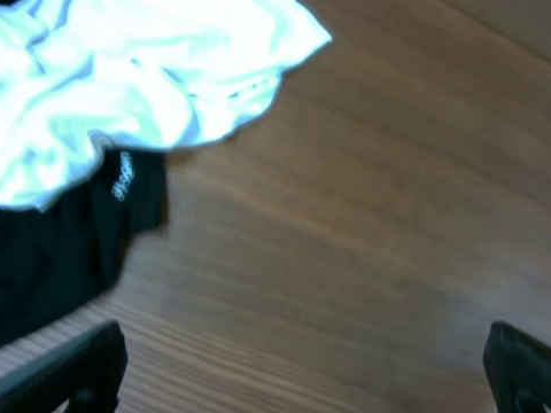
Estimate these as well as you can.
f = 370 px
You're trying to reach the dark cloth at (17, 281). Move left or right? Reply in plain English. To center on the dark cloth at (17, 281), the arm must translate left.
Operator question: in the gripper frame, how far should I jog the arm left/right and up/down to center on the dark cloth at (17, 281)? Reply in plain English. The sideways and vertical offset from the gripper's axis to the dark cloth at (17, 281) is 22 cm left and 11 cm down.
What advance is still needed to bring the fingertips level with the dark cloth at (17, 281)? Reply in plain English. Projected onto the approach axis, the distance from the fingertips to the dark cloth at (17, 281) comes to 16 cm.
